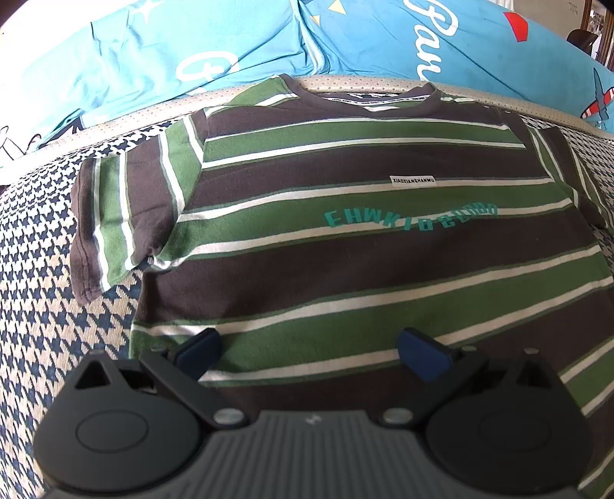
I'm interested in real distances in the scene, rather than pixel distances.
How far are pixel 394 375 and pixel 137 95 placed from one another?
0.395m

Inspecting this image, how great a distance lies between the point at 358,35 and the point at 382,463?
38.1 centimetres

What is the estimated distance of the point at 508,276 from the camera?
0.519 feet

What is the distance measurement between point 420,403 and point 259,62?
354 millimetres

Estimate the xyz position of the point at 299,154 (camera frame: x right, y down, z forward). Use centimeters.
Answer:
(-1.1, -8.4, 20.9)

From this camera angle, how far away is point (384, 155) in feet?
0.693

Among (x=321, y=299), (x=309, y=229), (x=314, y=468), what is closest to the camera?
(x=314, y=468)

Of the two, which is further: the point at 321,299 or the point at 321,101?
the point at 321,101

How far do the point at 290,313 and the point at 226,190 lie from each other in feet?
0.332

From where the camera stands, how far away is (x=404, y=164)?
20.8cm

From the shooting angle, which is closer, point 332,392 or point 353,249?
point 332,392

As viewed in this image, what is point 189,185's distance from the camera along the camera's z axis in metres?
0.194

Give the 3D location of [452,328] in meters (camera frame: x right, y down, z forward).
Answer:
(0.077, 0.035, 0.142)

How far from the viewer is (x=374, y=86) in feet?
0.925

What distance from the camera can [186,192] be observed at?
19.1 centimetres

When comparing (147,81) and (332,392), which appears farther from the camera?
(147,81)

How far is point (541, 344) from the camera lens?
131mm

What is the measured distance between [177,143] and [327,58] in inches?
7.84

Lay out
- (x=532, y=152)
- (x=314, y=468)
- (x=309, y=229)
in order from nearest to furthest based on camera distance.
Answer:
(x=314, y=468), (x=309, y=229), (x=532, y=152)

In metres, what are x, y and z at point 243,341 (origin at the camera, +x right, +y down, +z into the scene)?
(-0.036, 0.040, 0.141)

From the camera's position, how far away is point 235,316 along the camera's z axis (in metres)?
0.149

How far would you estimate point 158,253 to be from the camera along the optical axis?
162 mm

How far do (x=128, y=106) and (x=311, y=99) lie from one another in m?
0.233
